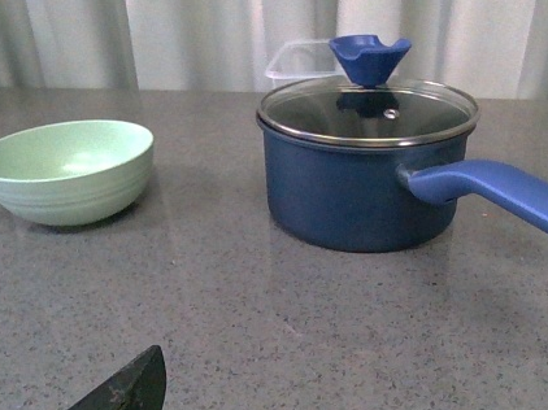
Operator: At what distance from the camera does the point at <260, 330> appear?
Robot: 311 mm.
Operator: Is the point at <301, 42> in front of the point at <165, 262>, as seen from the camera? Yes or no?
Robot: No.
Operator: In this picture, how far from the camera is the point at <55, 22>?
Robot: 817 mm.
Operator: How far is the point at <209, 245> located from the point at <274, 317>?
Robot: 104 mm.
